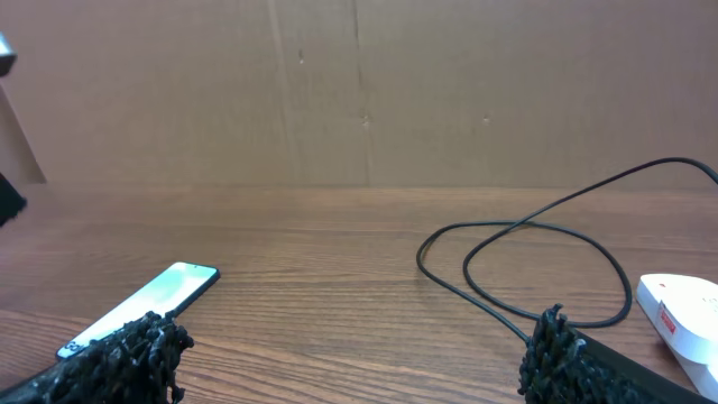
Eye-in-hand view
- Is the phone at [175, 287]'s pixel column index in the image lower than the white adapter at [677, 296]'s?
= yes
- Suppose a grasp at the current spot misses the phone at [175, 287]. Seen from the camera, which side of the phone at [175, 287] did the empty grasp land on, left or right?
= right
